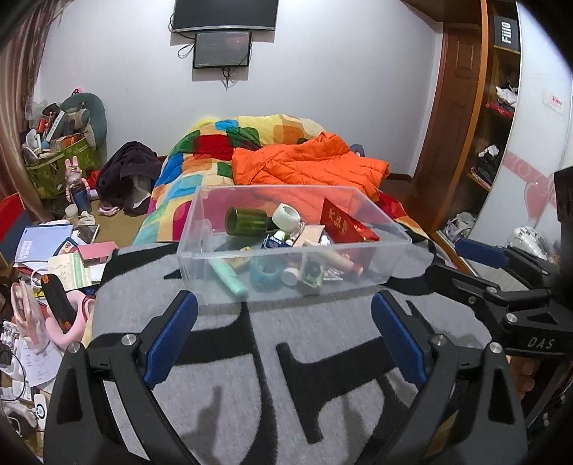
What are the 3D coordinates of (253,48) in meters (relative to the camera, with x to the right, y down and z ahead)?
(-0.237, -1.349, 1.224)

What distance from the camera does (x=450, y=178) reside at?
173.6cm

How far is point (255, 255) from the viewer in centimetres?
20.1

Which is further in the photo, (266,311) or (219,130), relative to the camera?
(219,130)

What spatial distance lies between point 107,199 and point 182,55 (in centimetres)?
118.3

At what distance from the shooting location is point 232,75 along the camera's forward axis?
4.361ft

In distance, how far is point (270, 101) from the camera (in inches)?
60.54

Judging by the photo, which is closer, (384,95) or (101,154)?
(101,154)

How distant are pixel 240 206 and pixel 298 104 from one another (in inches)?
63.81

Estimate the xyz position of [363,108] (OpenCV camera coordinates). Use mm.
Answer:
(696, -1124, 1736)

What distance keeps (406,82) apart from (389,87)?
9.43 inches

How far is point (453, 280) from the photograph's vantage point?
0.350ft

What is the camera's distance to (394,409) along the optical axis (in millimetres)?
136

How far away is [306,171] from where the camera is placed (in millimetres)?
636

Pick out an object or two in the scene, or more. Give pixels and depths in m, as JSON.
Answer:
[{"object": "green jar", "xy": [246, 221], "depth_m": 0.308}, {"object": "red packet", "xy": [343, 226], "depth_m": 0.324}, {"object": "orange jacket", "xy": [306, 165], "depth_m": 0.652}, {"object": "patchwork quilt", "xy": [211, 148], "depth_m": 0.778}, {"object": "white tape roll", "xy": [286, 215], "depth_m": 0.326}, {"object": "blue tape roll", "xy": [267, 274], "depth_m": 0.220}]

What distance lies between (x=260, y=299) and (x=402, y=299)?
0.182 m

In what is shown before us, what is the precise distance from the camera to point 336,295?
0.260 metres

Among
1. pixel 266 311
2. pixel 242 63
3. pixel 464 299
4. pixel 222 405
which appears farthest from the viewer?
pixel 242 63
